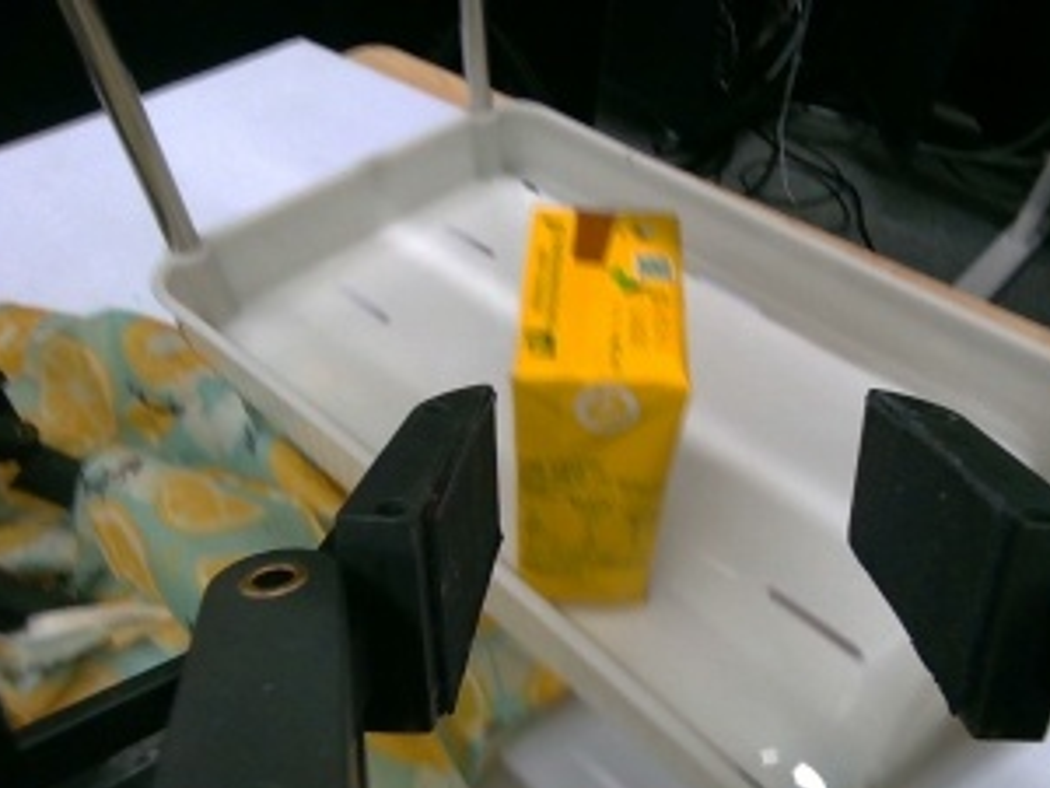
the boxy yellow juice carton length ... 11.5 cm
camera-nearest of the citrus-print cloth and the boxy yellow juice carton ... the boxy yellow juice carton
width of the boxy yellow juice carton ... 3.8 cm
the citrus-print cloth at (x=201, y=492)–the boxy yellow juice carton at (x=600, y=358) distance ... 13.3 cm
